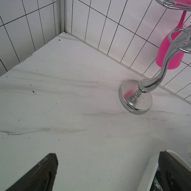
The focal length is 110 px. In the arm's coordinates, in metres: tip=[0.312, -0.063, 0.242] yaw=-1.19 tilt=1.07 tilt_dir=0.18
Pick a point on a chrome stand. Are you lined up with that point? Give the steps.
Chrome stand: at (135, 101)
Where the gripper would land if lowered straight down: (75, 164)
Error right in the picture: about 0.200 m
Error up in the picture: about 0.198 m
Picture right, in the arm's axes = (cos(yaw), sin(yaw)) = (cos(-1.19), sin(-1.19)) = (0.372, -0.928)
Picture up, in the arm's axes = (-sin(yaw), cos(yaw)) = (0.928, 0.372)
Move = error right * picture right + error up * picture up = 0.200 * (0.372, -0.928) + 0.198 * (0.928, 0.372) = (0.258, -0.112) m
New position = tip + move = (0.312, -0.063) + (0.258, -0.112) = (0.570, -0.175) m
Length of the move = sqrt(0.258^2 + (-0.112)^2) = 0.281 m
Lined up (within 0.02 m)? 0.281 >= 0.02, so no
